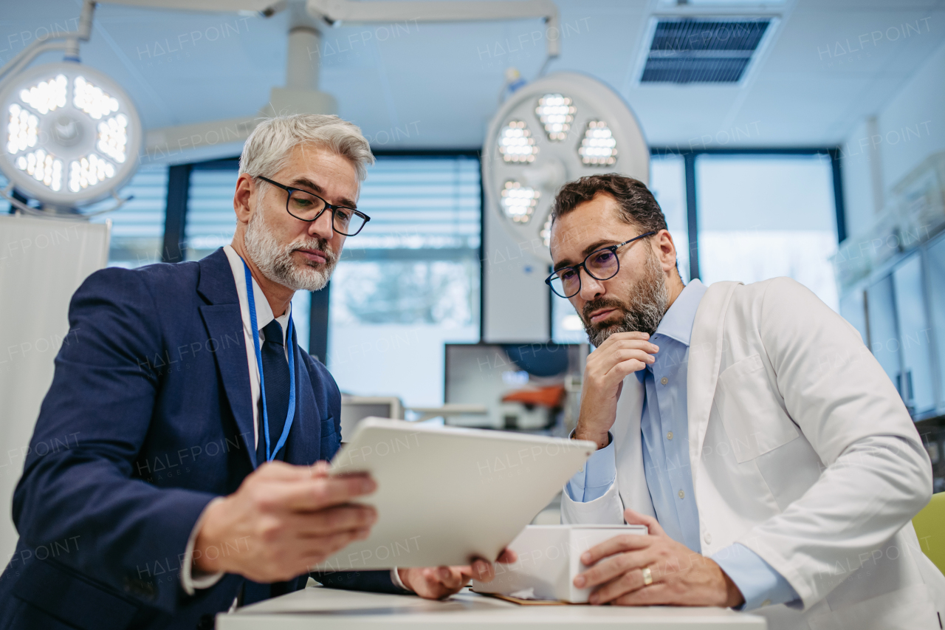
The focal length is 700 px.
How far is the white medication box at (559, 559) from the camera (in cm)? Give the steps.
Endpoints: (472, 589), (646, 527)
True size ≈ 26.0 cm
Apparent size = sqrt((646 - 472)^2 + (589 - 527)^2) = 185 px
Depth = focal length * true size / apparent size = 700 * 26.0 / 185 = 98.4 cm
